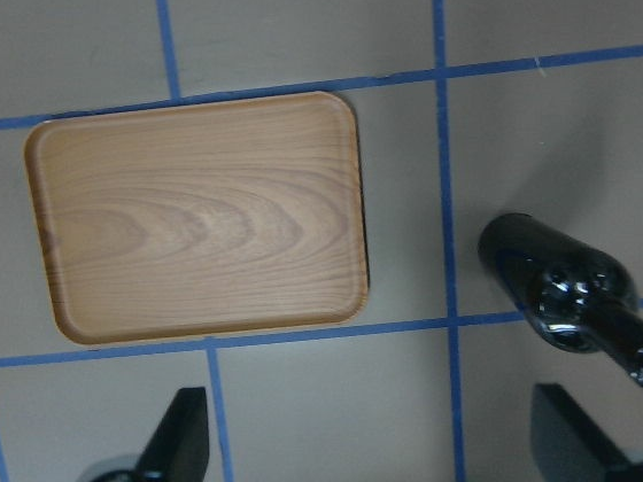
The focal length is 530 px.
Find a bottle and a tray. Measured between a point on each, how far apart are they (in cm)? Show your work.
Bottle: pixel (572, 292), depth ~ 34.6 cm
Tray: pixel (195, 218), depth ~ 51.3 cm
Difference in the image plane ~ 28.9 cm
Depth difference = 51.3 - 34.6 = 16.7 cm
Distance = sqrt(difference in the image plane**2 + depth difference**2) = sqrt(28.9**2 + 16.7**2) = 33.4 cm
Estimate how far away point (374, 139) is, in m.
0.50
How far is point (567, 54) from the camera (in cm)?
47.8
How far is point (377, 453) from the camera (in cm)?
55.7
